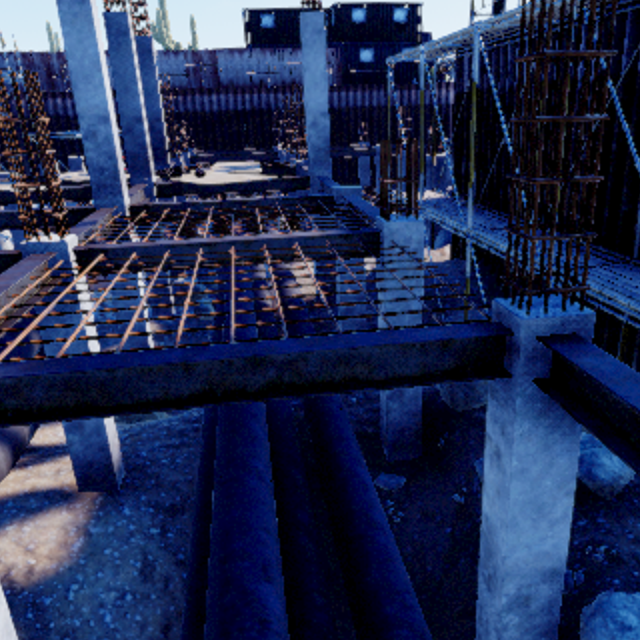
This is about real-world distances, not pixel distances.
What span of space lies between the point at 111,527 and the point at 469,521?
525cm

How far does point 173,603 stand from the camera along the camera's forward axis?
27.7 ft

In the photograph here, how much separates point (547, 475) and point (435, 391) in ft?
21.7

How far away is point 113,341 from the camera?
19034mm

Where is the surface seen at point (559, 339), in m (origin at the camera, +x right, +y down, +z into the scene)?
(1.83, 0.16, 4.75)

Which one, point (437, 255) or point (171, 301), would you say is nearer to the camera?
point (171, 301)

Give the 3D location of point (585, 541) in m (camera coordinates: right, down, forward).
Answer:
(3.36, 2.81, 7.60)

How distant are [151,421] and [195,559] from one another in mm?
7137

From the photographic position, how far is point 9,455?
36.5 feet

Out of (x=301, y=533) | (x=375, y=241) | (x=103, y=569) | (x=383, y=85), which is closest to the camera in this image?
(x=301, y=533)

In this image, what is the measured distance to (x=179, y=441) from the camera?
11887 mm

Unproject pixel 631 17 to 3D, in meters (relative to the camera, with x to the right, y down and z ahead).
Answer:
(5.06, -4.82, 10.62)

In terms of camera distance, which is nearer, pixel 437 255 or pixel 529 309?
pixel 529 309

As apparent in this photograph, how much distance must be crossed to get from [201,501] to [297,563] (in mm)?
1888

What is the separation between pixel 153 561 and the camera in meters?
8.85

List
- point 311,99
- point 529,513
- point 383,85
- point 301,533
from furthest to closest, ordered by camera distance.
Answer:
point 383,85, point 311,99, point 301,533, point 529,513

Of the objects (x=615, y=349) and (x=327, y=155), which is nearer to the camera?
(x=615, y=349)

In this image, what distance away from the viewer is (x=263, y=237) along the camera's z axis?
9.67 metres

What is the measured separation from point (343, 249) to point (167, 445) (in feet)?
16.4

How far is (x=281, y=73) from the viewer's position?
144 feet

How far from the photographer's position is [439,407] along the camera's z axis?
37.4 ft

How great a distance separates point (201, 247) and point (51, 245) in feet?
6.49

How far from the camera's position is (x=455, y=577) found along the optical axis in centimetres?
855
